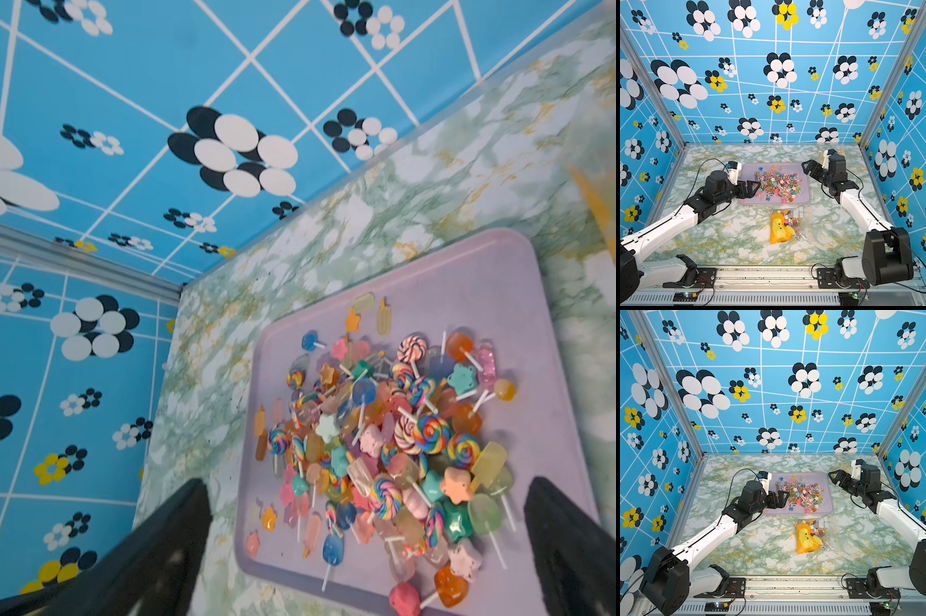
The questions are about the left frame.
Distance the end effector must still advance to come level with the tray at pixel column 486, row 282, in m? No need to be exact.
0.20 meters more.
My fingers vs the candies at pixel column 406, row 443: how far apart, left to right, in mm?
That's 36 millimeters right.
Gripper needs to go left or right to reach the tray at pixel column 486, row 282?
My answer: right.
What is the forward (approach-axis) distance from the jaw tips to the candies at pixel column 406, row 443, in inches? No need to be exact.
Something like 5 inches.
